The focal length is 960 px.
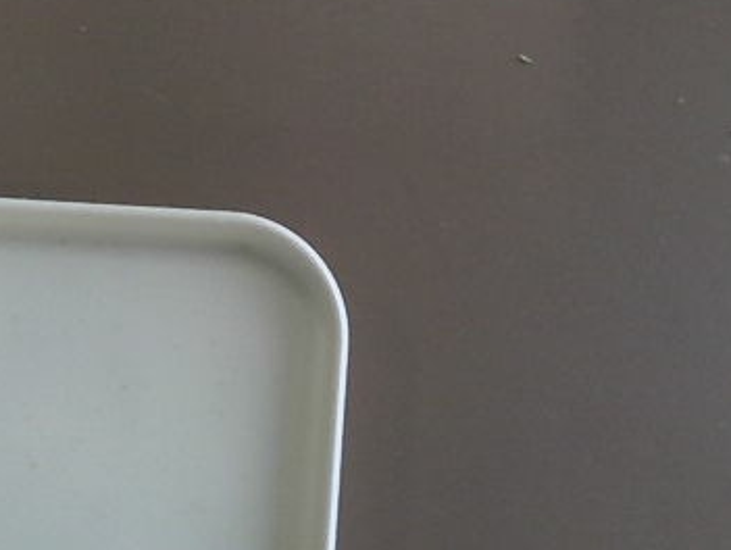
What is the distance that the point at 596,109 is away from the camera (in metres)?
0.284

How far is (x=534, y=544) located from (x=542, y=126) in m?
0.117

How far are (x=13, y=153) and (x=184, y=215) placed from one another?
5.7 cm

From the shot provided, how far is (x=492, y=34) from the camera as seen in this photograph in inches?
11.22

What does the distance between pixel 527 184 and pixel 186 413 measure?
11.7cm

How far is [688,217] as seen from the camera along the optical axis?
0.924ft

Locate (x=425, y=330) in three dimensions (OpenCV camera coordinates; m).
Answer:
(0.017, 0.015, 0.277)

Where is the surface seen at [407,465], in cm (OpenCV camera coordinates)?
(1.1, 5.3, 27.4)

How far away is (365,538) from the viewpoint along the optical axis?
0.272 meters

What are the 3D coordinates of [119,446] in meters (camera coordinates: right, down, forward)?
(-0.069, 0.048, 0.270)

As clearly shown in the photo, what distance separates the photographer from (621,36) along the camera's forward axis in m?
0.286

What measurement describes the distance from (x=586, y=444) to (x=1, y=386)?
0.165 m

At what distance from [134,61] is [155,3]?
0.019 meters

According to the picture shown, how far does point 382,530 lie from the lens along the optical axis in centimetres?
27.2

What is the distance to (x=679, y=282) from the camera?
0.280 metres

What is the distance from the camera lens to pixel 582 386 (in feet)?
0.908

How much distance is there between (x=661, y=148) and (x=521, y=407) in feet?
0.277

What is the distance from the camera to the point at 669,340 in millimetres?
278
